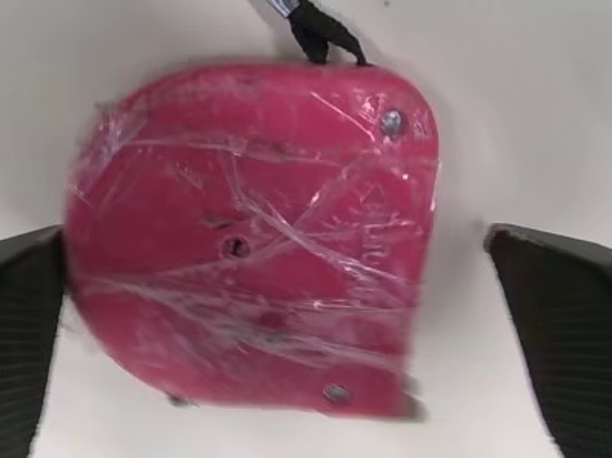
I'd like to know the width of the pink tape measure. Answer in m.
=> 0.054 meters
